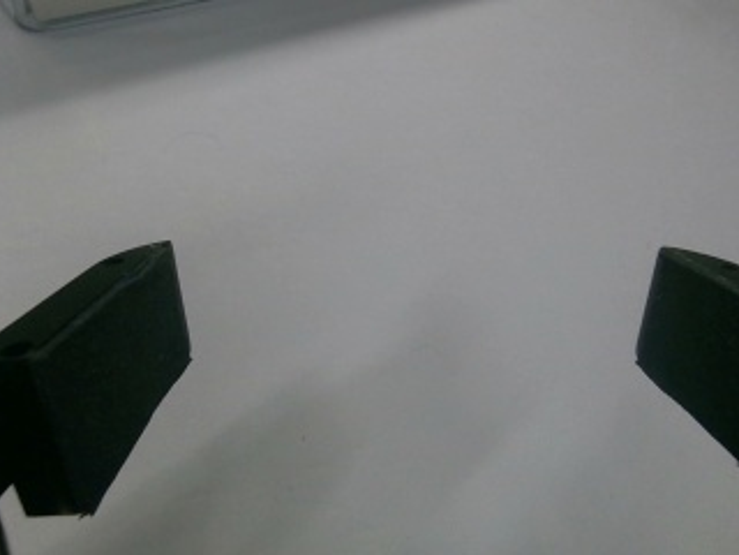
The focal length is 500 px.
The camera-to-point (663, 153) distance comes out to ten inches.
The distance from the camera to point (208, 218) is seven inches.
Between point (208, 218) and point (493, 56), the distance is seven inches.
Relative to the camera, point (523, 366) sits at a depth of six inches.
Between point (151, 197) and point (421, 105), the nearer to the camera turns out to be point (151, 197).
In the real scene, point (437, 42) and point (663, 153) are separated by five inches, point to point.
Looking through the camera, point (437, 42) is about ten inches away.
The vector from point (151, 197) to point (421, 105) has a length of five inches.
